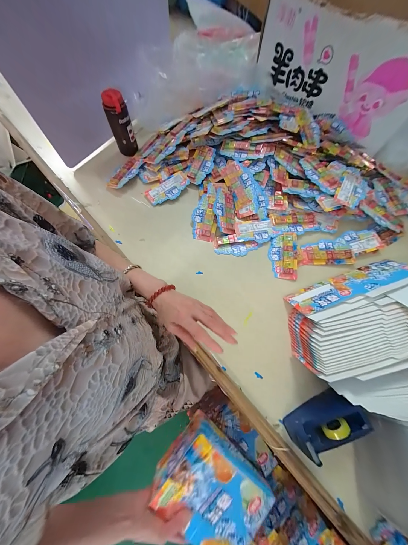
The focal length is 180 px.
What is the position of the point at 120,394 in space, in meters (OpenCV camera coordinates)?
(-0.093, 0.137, 0.206)

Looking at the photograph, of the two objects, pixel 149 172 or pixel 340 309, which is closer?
pixel 340 309

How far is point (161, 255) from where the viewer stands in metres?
0.536

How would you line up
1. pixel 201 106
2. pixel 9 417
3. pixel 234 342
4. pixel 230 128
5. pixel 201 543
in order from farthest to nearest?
pixel 201 106 → pixel 230 128 → pixel 201 543 → pixel 234 342 → pixel 9 417

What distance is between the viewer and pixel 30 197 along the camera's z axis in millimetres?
252

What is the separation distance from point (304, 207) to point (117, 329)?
615 millimetres

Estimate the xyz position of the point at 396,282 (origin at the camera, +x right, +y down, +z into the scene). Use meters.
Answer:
(0.462, 0.024, 0.442)

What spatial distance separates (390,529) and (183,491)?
1.240 feet

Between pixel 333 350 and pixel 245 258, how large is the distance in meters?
0.291

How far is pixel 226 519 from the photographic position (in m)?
0.357

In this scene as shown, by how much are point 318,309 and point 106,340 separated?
1.439 feet

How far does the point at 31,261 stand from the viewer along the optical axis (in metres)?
0.171

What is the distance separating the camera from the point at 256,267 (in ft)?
1.722

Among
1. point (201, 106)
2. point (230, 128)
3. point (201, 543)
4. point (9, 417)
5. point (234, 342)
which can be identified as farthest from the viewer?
point (201, 106)

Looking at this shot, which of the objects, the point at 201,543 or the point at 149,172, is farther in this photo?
the point at 149,172

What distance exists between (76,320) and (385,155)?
0.962 metres

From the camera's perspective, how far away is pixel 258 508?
36.2 centimetres

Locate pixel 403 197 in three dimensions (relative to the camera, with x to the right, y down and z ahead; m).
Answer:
(0.656, -0.247, 0.606)

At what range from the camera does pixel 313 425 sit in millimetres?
346

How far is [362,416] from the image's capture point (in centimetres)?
32.9

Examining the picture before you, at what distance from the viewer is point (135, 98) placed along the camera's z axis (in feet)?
2.246

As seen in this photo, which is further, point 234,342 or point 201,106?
point 201,106

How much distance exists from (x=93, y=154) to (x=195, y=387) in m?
0.837
